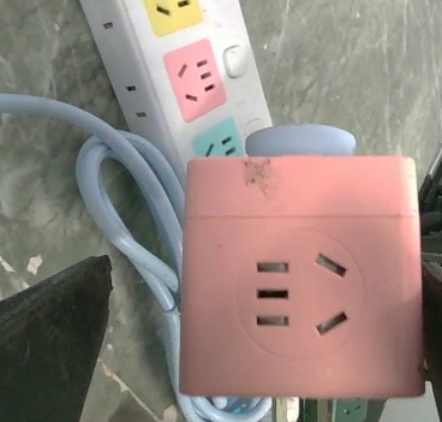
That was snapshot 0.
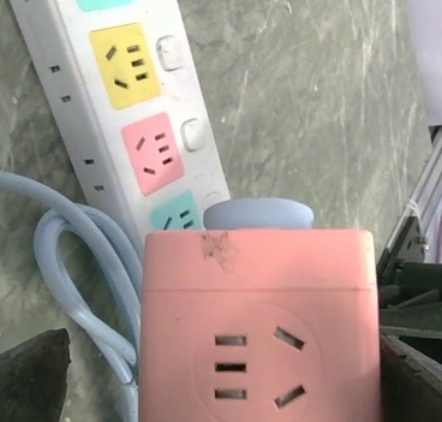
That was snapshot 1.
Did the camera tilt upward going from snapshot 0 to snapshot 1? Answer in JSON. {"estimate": "yes"}
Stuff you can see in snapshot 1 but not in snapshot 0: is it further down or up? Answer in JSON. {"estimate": "up"}
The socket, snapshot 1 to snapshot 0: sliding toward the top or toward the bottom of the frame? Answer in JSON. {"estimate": "toward the top"}
